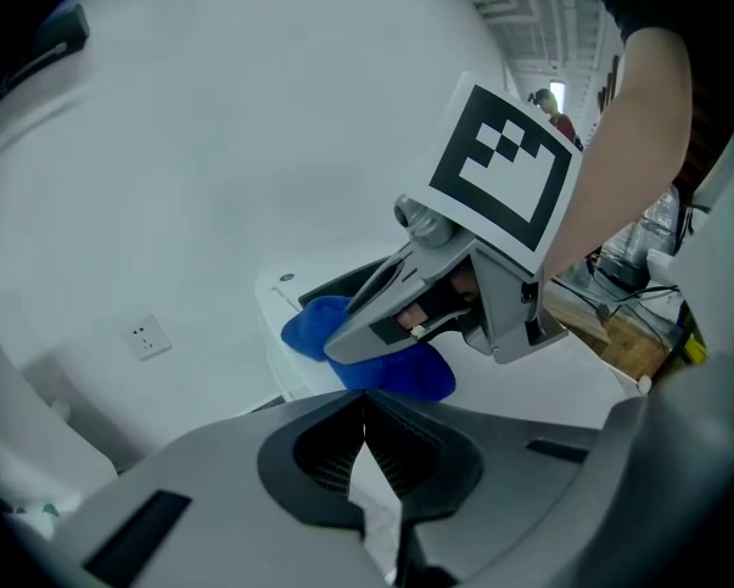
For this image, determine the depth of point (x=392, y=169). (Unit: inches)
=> Roughly 20.4 in from the viewpoint.
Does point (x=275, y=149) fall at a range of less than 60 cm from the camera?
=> Yes
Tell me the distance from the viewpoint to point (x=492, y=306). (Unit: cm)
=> Looks like 9.5 cm.
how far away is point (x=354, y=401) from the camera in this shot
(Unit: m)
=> The depth is 0.074 m.
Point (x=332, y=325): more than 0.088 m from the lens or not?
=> Yes
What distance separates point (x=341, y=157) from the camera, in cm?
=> Its depth is about 39.7 cm.
